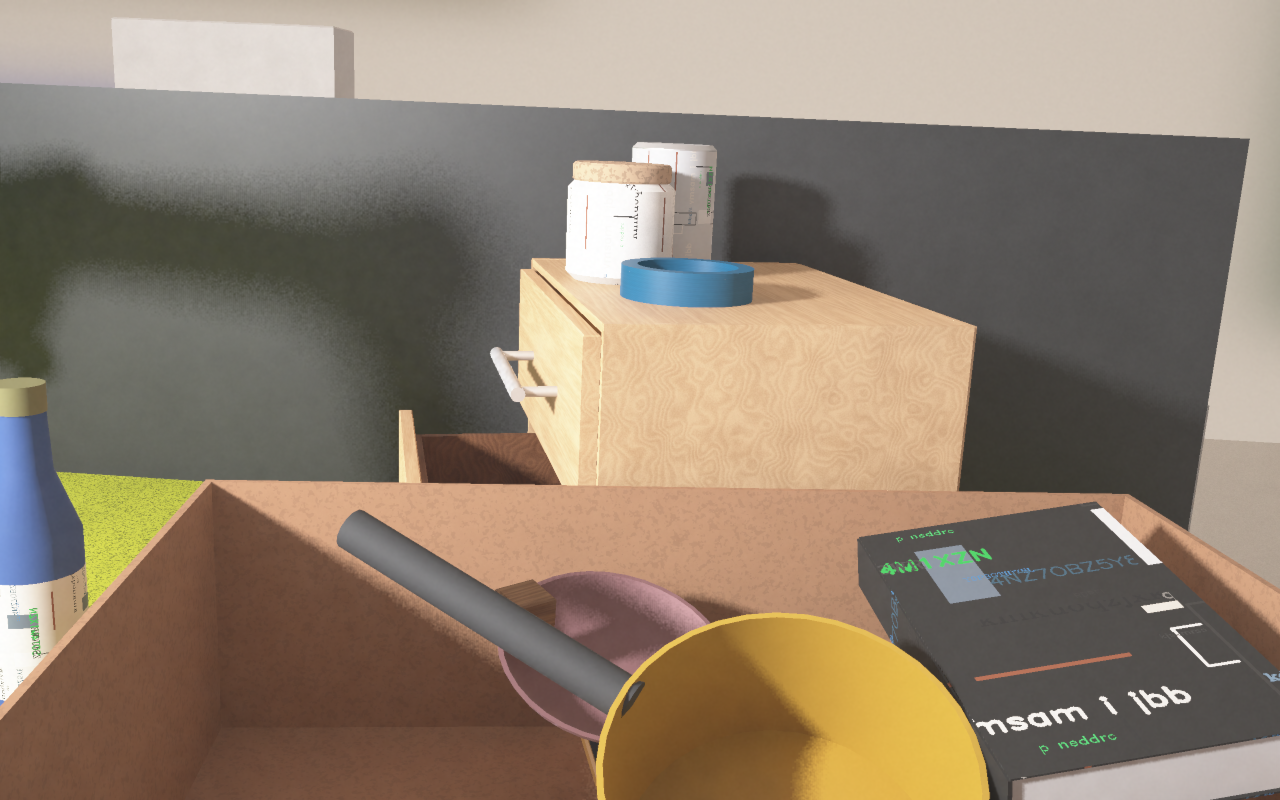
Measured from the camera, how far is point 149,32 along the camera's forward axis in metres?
2.779

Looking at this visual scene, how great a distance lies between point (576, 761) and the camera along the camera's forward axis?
2.437ft

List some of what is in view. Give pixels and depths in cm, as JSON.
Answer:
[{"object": "bottle", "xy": [34, 538], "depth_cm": 69.4}]

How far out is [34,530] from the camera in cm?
69.5

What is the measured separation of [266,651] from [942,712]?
0.434 m

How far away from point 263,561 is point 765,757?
1.108ft

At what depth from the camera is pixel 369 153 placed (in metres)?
1.180

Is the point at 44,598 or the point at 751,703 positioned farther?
the point at 44,598

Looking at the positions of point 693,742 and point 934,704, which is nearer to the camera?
point 934,704

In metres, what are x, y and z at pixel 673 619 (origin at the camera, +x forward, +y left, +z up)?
(0.711, -0.020, -0.133)

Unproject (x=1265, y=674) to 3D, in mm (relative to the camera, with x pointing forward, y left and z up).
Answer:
(536, -285, -125)

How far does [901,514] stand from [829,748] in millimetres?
197

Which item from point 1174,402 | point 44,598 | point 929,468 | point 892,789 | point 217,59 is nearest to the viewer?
point 892,789

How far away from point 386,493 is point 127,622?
0.630ft

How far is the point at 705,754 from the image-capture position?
0.624 meters

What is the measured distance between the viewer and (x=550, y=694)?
0.655 meters

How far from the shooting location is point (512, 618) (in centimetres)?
56.7

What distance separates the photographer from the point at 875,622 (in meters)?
0.788
